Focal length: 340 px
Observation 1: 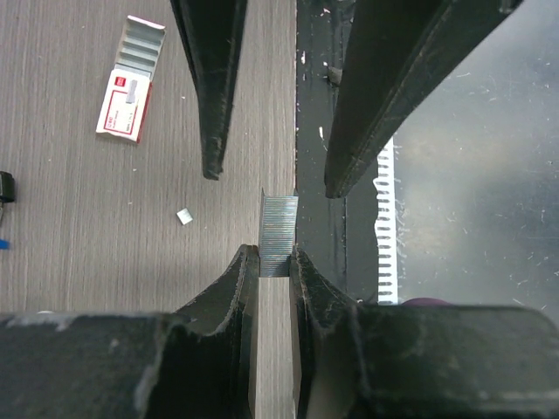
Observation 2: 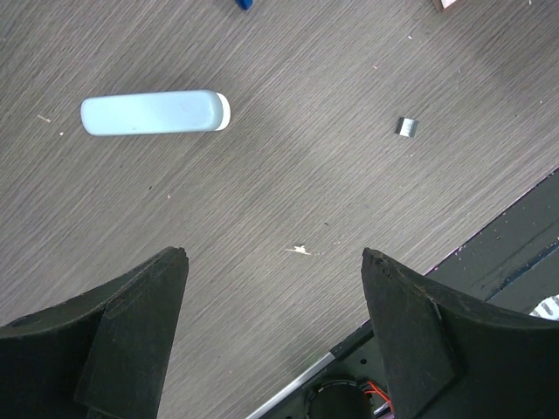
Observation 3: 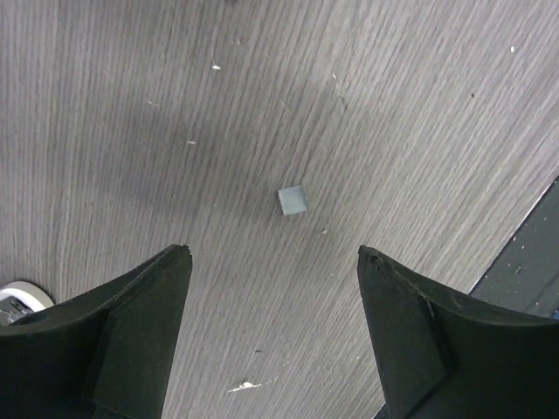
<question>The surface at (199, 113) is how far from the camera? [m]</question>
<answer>0.151</answer>
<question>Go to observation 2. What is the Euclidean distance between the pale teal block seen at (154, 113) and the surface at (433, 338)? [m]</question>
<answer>0.222</answer>
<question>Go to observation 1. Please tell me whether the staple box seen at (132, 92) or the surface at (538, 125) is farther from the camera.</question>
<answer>surface at (538, 125)</answer>
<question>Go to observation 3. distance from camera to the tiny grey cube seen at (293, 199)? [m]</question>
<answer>0.170</answer>
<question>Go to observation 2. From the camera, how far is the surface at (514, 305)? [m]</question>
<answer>0.326</answer>
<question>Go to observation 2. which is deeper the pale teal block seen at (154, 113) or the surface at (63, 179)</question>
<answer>surface at (63, 179)</answer>
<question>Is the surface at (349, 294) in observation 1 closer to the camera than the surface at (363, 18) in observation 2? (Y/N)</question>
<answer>N</answer>
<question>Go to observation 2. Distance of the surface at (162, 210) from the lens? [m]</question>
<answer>0.303</answer>
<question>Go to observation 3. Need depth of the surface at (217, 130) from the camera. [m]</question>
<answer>0.154</answer>
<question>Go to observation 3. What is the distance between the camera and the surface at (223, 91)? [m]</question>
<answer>0.147</answer>
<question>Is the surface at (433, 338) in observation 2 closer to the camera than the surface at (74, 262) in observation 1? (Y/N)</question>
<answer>Y</answer>
